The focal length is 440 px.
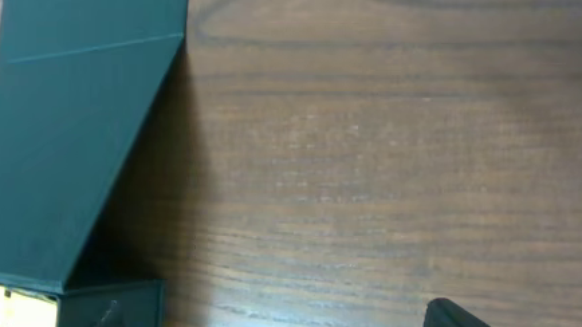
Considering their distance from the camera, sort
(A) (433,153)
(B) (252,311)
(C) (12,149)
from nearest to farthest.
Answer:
(A) (433,153) < (B) (252,311) < (C) (12,149)

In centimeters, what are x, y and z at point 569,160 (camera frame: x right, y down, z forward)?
(12.9, -0.1, 20.8)

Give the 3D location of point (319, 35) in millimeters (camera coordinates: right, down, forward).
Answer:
(17, -76, 263)

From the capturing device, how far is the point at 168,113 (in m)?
0.296

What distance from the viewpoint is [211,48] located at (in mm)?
290

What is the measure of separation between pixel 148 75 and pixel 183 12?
0.054 meters

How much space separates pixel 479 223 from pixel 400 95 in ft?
0.254

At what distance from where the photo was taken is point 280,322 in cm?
24.5

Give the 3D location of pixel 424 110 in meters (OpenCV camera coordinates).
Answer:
(0.070, -0.028, 0.234)

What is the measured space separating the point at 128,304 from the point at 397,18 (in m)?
0.224

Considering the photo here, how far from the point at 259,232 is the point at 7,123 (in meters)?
0.204

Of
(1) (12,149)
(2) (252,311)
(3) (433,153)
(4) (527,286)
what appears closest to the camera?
(4) (527,286)

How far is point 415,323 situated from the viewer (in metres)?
0.220

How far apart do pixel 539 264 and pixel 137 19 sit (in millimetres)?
297

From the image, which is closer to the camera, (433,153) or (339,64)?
(433,153)

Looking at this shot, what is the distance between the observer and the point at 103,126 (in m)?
0.267

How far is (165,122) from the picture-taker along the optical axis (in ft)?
0.967

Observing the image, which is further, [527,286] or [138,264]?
[138,264]

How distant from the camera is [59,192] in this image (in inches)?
9.57

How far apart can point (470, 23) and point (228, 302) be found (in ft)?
0.674

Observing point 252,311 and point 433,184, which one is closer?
point 433,184

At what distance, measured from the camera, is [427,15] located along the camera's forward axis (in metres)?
0.241

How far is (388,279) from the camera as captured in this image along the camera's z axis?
0.747ft
